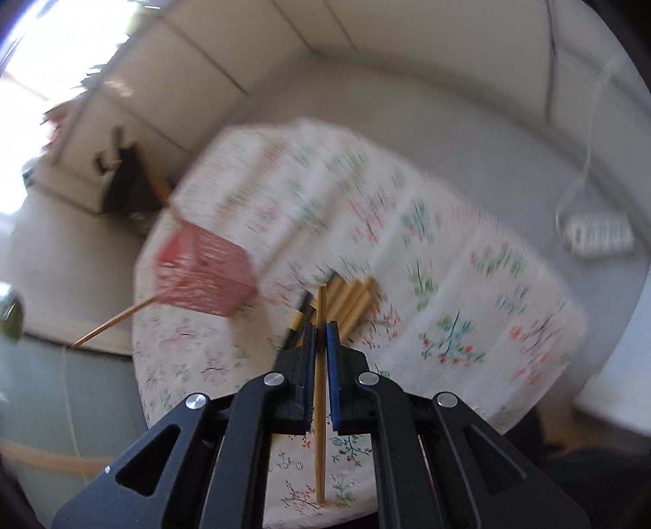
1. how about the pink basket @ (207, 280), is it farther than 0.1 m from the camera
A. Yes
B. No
A
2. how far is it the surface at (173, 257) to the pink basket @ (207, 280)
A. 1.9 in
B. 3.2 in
B
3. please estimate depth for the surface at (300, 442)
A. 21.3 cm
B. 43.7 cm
A
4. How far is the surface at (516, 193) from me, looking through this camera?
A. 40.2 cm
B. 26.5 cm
A
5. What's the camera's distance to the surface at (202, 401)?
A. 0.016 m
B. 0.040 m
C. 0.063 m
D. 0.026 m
C
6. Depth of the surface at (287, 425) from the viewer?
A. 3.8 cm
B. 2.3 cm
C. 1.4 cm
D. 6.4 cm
D
